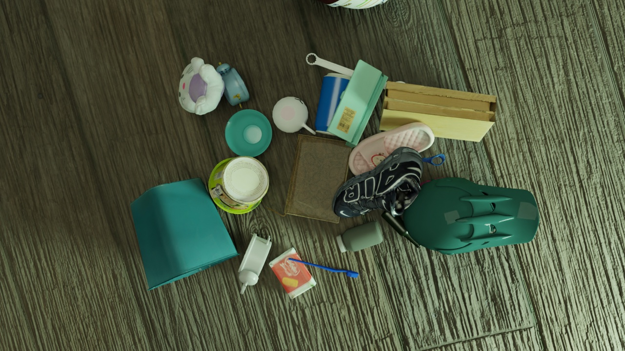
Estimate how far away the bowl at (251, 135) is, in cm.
115.8
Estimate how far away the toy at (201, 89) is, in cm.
110.5
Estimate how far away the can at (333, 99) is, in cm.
111.4
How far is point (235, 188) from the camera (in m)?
1.06
